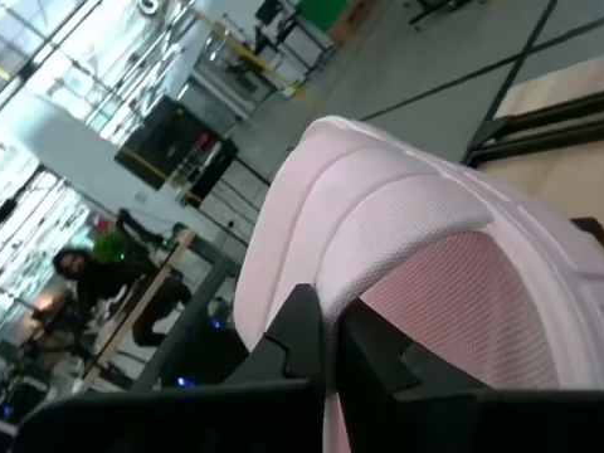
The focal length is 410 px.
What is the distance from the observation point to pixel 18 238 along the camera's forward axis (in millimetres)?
3084

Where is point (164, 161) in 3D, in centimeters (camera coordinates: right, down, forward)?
(-96.3, -45.2, 281.0)

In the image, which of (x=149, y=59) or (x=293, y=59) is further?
(x=293, y=59)

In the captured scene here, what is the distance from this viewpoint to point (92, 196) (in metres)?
3.225

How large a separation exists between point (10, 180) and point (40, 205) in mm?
428

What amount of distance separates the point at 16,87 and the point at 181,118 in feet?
4.817

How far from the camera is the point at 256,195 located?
3.411 metres

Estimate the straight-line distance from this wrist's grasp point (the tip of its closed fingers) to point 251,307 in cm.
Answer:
4.9

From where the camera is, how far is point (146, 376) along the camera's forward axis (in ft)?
7.971

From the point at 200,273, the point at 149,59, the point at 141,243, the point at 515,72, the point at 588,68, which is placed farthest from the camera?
the point at 149,59

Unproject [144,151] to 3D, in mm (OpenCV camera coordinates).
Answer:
(-1088, -515, 2765)

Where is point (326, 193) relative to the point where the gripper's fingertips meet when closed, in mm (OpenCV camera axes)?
(1, -30, 13)

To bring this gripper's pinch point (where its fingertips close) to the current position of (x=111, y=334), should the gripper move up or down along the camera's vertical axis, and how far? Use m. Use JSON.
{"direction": "down", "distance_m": 0.642}

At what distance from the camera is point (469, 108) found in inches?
99.44

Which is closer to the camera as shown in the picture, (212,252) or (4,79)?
(212,252)

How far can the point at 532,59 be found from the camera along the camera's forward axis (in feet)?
7.573

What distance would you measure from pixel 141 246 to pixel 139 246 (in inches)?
0.98

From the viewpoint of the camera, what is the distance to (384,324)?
0.265 feet

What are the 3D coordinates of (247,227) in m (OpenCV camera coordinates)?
(-0.437, 0.005, 3.224)

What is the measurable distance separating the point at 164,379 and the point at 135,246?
86.3 cm

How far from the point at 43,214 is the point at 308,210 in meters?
3.612

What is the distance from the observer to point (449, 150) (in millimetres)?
2421

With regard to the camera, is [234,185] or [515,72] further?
[234,185]

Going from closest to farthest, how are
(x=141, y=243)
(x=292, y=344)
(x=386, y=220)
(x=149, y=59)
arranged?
(x=292, y=344) < (x=386, y=220) < (x=141, y=243) < (x=149, y=59)

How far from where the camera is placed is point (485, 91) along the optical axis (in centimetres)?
249.9

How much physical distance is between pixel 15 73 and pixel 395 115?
306.5 cm

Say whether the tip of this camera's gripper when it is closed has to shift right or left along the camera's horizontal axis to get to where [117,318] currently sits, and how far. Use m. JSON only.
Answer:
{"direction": "left", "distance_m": 1.184}
